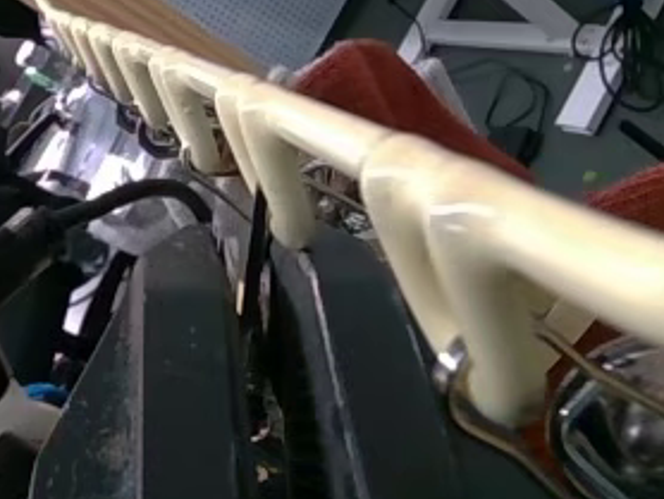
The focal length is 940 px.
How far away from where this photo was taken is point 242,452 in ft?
0.212

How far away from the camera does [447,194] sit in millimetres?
66

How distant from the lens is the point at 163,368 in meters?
0.069

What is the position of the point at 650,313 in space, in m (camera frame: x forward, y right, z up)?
(0.062, 0.019, -0.004)

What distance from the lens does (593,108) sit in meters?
1.353

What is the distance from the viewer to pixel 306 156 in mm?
84

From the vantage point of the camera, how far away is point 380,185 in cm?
7.1

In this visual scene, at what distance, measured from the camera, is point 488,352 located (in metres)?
0.069

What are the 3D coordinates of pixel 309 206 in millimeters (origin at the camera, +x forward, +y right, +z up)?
(84, -2, 4)

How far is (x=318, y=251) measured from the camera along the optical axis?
82 millimetres

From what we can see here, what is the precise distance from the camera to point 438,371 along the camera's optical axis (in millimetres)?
72

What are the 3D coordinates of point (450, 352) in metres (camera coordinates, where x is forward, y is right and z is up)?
(0.072, 0.008, -0.007)
